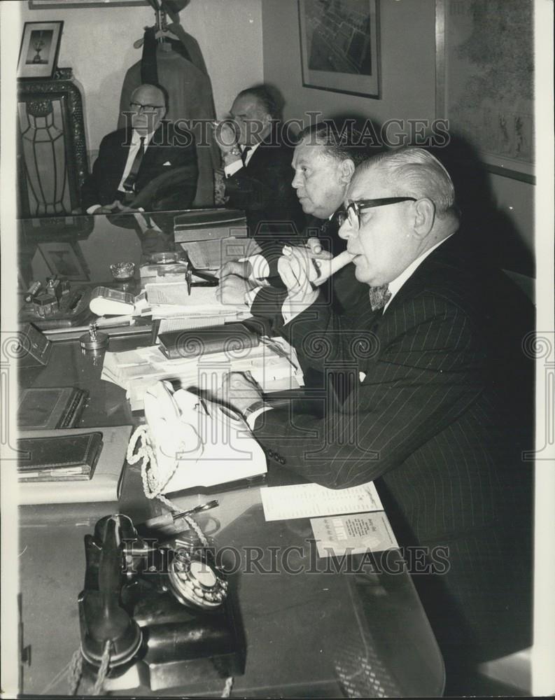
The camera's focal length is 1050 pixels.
which is nearer, the black-framed eyeglasses at column 364, row 205 or the small card on desk at column 353, row 534
(A) the small card on desk (B) the black-framed eyeglasses
-> A
